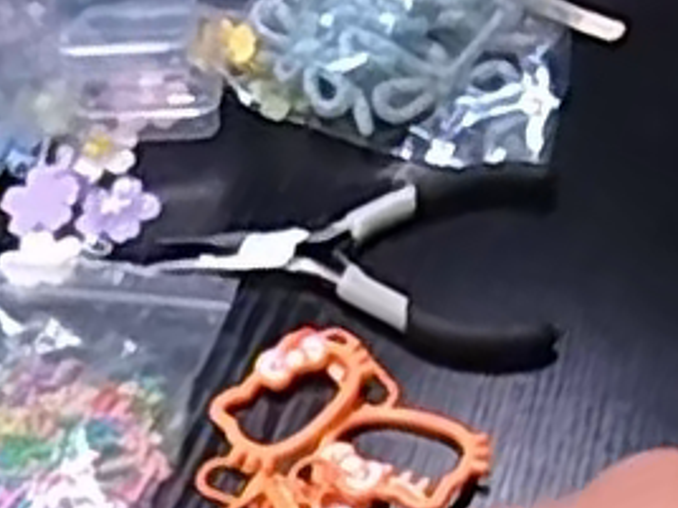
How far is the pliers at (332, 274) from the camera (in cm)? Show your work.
Opposite edges: (148, 259), (555, 356)
Actual size parallel to the image plane ≈ 12.0 cm
Size in pixels = √((555 − 148)² + (356 − 259)²) = 418 px
Focal length ≈ 1510 px
Depth = focal length × actual size / size in pixels = 1510 × 12.0 / 418 = 43.3 cm
